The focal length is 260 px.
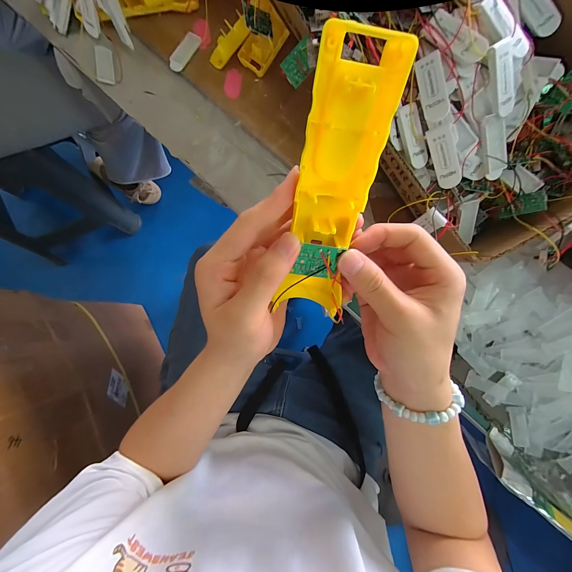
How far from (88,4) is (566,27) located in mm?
545

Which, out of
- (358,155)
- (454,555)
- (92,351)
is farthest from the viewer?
(92,351)

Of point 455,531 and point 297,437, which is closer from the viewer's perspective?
point 455,531

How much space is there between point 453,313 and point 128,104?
0.473 meters

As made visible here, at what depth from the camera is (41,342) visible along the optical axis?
0.491 m

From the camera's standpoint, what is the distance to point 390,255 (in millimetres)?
195

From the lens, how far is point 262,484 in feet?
1.001

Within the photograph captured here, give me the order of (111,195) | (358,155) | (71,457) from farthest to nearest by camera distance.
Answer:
(111,195)
(71,457)
(358,155)

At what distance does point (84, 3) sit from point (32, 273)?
1.001 meters

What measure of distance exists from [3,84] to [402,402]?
0.991m

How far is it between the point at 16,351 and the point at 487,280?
73.0cm

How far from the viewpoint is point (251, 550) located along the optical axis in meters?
0.228

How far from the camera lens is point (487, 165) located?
0.828ft

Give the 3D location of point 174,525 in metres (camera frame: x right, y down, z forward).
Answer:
(-0.102, 0.219, 0.235)

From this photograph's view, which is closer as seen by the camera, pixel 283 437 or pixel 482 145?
pixel 482 145

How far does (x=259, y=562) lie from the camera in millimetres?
217

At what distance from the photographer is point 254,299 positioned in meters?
0.153

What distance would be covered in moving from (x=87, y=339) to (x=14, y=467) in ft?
0.979

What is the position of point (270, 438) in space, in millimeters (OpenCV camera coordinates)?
(-22, 218, 369)

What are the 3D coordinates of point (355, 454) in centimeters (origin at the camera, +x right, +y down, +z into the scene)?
(10.9, 26.3, 40.1)

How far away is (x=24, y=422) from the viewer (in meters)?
0.396

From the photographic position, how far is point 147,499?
0.785 ft

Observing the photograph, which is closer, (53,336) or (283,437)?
(283,437)
